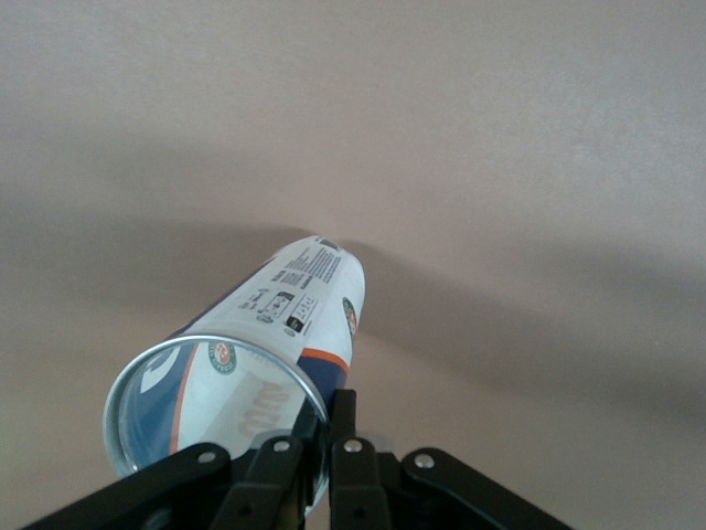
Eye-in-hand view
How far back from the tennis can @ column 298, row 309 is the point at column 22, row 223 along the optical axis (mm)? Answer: 186 millimeters
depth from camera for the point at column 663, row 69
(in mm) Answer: 308 millimeters
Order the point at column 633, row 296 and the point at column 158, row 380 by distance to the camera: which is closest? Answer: the point at column 158, row 380
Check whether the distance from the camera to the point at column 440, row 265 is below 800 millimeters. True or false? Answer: true
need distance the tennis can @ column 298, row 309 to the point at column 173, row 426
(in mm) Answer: 72 millimeters
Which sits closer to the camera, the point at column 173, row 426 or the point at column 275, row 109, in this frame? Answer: the point at column 173, row 426
